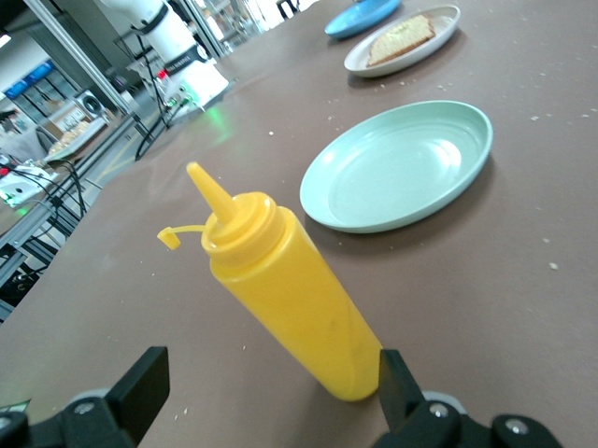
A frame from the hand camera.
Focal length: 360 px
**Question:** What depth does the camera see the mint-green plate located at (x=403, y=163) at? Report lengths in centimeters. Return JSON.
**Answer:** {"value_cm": 38.7}

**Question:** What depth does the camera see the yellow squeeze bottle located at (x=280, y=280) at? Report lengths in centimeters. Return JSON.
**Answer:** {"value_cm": 16.4}

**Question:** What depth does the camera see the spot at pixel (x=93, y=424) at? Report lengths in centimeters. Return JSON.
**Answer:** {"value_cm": 9.8}

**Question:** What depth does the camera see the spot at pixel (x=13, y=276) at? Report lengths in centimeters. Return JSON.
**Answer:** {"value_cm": 130.1}

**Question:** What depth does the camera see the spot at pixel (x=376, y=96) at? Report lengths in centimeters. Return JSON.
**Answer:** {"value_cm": 55.3}

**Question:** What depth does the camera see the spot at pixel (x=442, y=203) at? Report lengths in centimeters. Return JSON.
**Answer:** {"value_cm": 29.4}

